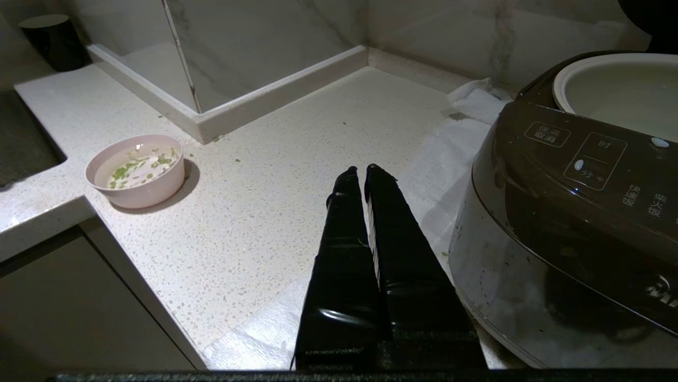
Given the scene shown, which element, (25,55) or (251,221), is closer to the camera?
(251,221)

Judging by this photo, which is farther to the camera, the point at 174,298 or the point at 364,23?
the point at 364,23

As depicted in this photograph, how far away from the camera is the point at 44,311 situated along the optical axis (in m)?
0.518

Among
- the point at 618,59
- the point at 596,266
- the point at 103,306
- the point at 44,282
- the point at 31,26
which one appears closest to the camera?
the point at 596,266

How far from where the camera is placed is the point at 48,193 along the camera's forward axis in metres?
0.472

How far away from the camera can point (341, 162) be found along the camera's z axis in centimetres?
51.3

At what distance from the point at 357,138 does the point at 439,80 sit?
236 millimetres

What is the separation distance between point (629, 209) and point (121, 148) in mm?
557

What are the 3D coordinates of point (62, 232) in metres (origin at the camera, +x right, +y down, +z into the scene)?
(-0.397, 0.053, 0.480)

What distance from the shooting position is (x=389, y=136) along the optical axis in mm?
560

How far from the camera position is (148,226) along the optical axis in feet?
1.404

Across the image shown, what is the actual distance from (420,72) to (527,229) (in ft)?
1.837

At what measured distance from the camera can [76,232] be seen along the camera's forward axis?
49.5cm

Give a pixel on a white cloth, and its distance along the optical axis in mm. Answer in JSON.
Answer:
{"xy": [439, 158], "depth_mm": 505}

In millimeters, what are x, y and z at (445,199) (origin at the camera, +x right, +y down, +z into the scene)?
(135, 7, 447)

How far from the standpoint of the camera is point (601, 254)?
6.67 inches

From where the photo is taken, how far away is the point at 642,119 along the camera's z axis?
37.4cm

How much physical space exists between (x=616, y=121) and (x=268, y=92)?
0.501 m
